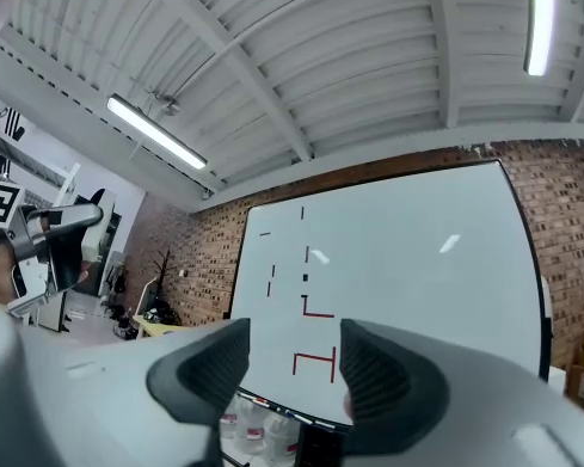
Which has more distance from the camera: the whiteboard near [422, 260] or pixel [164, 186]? pixel [164, 186]
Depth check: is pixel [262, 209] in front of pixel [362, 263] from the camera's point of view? nope
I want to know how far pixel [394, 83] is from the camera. around 114.8 cm
